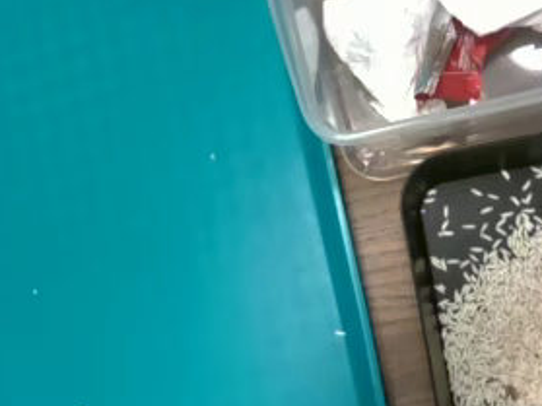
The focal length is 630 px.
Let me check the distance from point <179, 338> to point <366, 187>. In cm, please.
14.2 centimeters

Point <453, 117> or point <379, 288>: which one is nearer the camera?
point <453, 117>

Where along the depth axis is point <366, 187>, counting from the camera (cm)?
35.9 centimeters

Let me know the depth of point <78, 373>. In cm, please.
38.8 centimeters

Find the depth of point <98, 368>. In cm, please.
38.6 centimeters

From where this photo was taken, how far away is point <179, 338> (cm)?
37.5 centimeters

